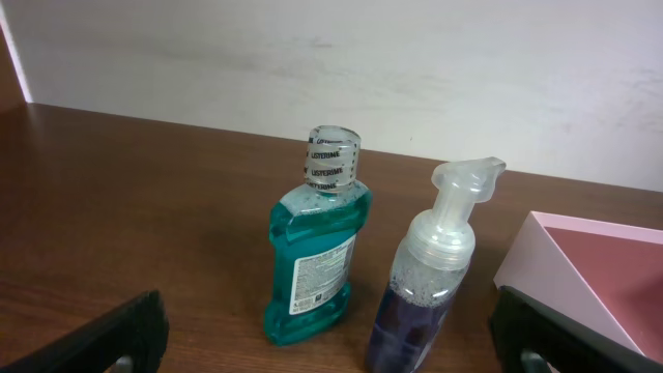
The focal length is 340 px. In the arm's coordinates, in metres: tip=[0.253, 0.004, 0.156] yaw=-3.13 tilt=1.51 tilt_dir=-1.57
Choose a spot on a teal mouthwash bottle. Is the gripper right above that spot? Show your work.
Teal mouthwash bottle: at (317, 249)
Spot straight below the gripper: below the image
Error right in the image: about 0.000 m
Error up in the image: about 0.103 m
Image right, in the arm's axes = (cos(yaw), sin(yaw)) = (cos(-3.13), sin(-3.13)) = (-1.000, -0.012)
Image up, in the arm's axes = (-sin(yaw), cos(yaw)) = (0.012, -1.000)
Move = error right * image right + error up * image up = 0.000 * (-1.000, -0.012) + 0.103 * (0.012, -1.000) = (0.001, -0.103) m
Target = tip + move = (0.253, 0.004) + (0.001, -0.103) = (0.254, -0.099) m
Distance to move = sqrt(0.001^2 + (-0.103)^2) = 0.103 m
Lined up (within 0.02 m)? 0.103 >= 0.02, so no
